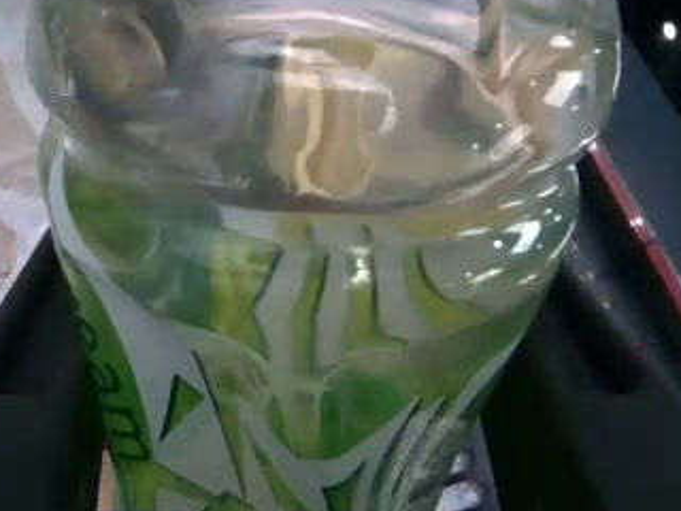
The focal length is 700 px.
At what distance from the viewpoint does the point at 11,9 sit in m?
0.403

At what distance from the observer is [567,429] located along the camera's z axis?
80mm

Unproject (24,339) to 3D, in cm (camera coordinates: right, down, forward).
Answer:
(-4.0, 1.1, 8.3)

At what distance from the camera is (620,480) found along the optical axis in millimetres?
74

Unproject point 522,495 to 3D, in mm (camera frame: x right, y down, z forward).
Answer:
(22, 29, 92)

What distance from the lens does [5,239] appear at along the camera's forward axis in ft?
1.355

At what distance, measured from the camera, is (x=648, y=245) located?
300.2cm

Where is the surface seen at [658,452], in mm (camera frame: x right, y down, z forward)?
(32, 20, 77)

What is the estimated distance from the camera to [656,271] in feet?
9.841

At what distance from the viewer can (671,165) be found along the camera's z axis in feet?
10.505

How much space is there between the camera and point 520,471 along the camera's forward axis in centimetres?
9.3

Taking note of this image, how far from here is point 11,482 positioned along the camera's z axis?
6.5 centimetres
